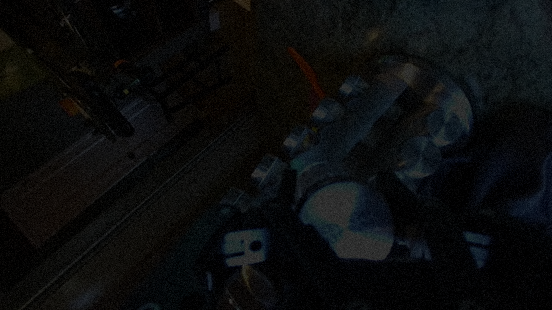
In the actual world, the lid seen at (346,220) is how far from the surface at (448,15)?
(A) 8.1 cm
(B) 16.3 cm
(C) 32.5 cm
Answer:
(C)
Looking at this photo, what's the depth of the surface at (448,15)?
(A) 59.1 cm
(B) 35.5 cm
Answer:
(B)
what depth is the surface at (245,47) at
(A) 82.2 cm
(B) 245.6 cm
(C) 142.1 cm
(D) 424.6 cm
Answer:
(B)
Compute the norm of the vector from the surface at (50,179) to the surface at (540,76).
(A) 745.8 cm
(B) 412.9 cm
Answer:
(B)
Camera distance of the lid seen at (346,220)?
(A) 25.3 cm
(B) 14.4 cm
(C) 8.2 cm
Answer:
(B)
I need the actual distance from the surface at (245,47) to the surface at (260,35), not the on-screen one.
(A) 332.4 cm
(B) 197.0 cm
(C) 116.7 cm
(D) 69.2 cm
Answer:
(B)
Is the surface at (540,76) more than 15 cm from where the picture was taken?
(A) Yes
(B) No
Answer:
(A)
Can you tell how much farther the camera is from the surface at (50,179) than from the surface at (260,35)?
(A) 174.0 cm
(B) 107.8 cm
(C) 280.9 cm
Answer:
(C)
